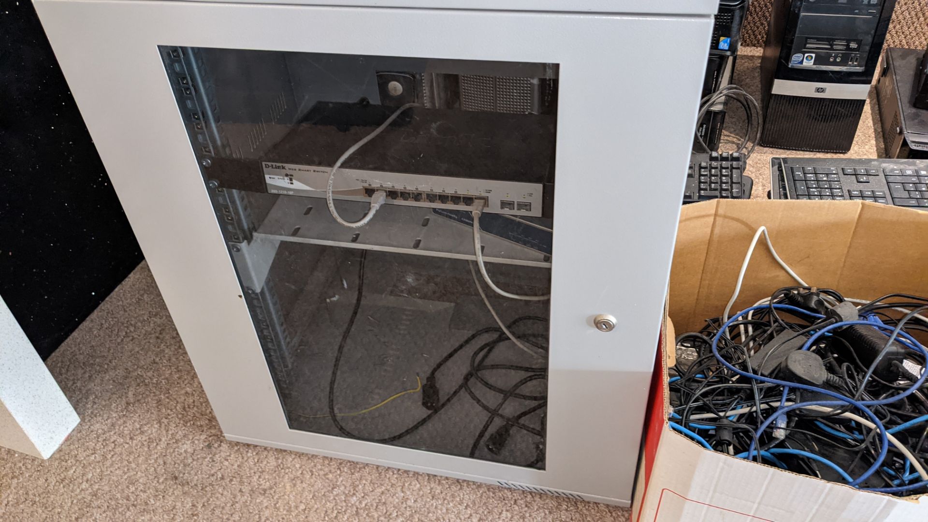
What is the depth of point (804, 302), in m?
0.81
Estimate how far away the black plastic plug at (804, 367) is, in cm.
69.6
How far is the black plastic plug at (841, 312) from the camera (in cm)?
76.8
